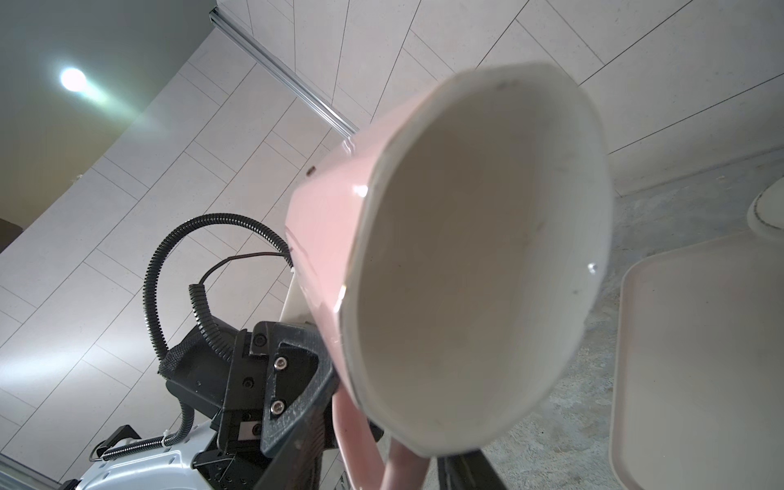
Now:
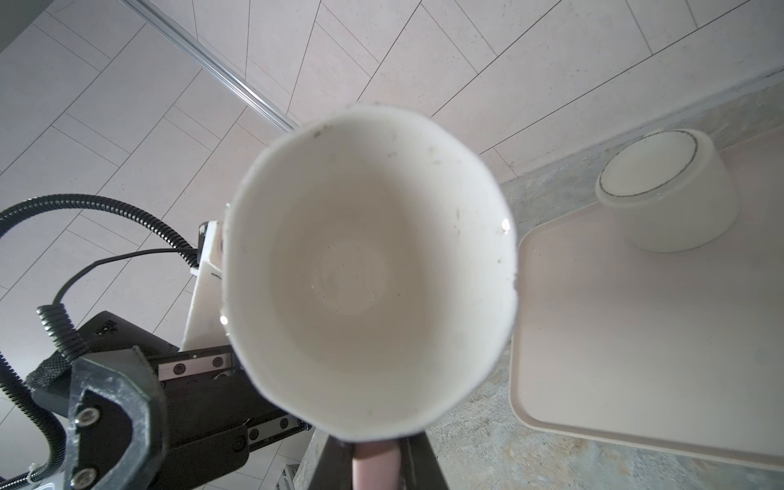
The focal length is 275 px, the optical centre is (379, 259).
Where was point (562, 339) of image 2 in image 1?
[689, 399]
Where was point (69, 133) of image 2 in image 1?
[195, 156]
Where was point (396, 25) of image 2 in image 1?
[485, 43]
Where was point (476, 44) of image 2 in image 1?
[578, 54]
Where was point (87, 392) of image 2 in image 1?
moved
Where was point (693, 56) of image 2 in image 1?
out of view
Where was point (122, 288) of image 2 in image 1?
[222, 286]
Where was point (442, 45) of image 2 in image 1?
[536, 59]
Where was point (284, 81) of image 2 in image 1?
[366, 104]
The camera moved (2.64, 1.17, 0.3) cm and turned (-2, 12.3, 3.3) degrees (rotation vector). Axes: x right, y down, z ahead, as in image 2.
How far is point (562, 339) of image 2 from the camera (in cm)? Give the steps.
Same point in image 1: (689, 399)
Lens distortion: small, but non-square pixels can throw off triangulation
Depth ≈ 32.6 cm
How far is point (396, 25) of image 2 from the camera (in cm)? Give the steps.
Same point in image 1: (485, 43)
Lens distortion: small, but non-square pixels can throw off triangulation
Depth ≈ 43.4 cm
